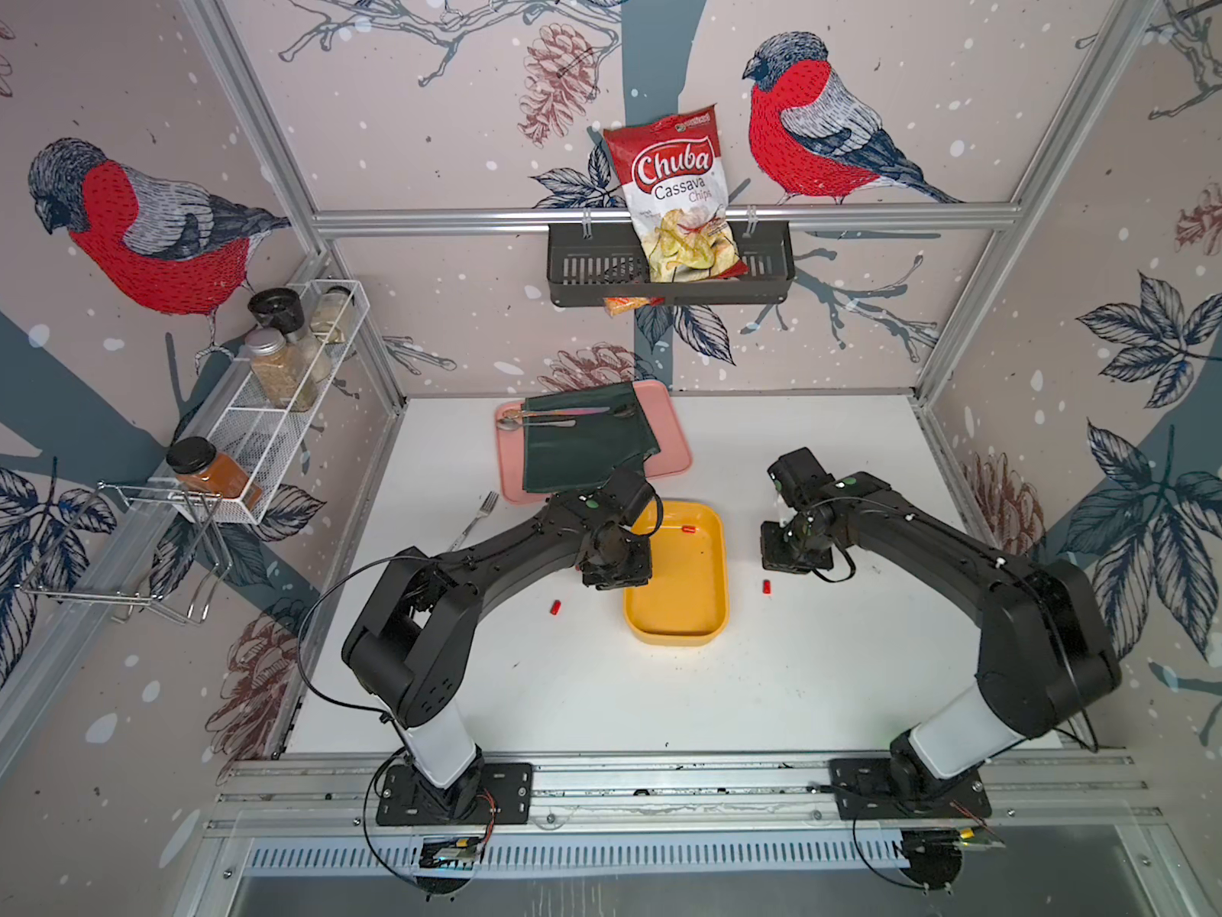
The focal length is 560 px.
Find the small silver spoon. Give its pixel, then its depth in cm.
(506, 423), 116.0 cm
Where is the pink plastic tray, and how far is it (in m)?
(673, 456), 1.111 m
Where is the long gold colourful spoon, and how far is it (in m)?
(512, 411), 1.196 m
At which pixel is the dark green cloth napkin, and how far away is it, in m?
(551, 455), 1.122 m
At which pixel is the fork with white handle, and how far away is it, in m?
(487, 507), 1.052 m
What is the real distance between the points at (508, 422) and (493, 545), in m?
0.64
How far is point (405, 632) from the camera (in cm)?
49.1
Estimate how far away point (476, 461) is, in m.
1.12
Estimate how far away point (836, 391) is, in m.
1.28
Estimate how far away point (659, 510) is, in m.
0.75
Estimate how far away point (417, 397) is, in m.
1.24
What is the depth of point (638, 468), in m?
1.10
